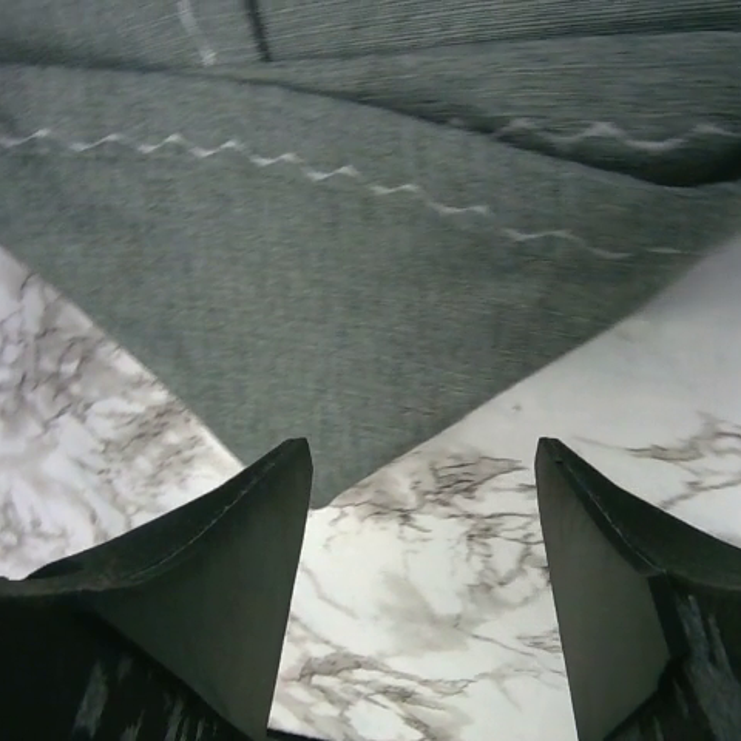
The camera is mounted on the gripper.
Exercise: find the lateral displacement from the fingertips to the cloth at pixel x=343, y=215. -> 2.6cm to the left
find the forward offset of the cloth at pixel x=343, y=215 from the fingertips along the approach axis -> approx. 8.3cm
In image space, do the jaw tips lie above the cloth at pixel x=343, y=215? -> no
